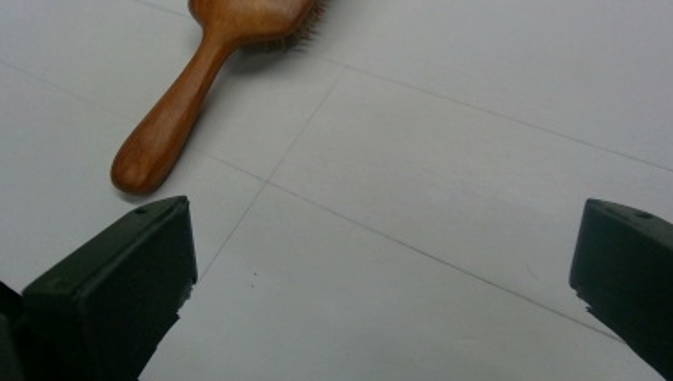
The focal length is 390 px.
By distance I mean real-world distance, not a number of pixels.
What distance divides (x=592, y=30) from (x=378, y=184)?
17.2 centimetres

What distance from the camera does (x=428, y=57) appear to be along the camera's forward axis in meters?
0.240

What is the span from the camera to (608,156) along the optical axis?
19.4 centimetres

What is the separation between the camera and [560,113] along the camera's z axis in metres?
0.210

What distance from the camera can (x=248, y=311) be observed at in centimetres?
18.0

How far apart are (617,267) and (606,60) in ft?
0.658

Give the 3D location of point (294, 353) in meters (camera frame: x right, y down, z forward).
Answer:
(-0.019, 0.072, 0.169)

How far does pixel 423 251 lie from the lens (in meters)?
0.183

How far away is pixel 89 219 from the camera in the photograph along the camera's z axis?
0.699ft

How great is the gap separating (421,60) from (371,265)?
0.135 metres

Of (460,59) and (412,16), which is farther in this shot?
(412,16)

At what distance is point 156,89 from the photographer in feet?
0.834

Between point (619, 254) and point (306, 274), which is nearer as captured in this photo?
point (619, 254)

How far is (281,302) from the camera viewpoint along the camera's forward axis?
0.591ft

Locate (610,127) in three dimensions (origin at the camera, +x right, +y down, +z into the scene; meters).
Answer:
(0.147, -0.034, 0.202)

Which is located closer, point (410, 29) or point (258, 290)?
point (258, 290)

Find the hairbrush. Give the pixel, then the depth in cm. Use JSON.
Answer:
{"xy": [211, 59], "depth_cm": 22.4}

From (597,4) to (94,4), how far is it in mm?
369
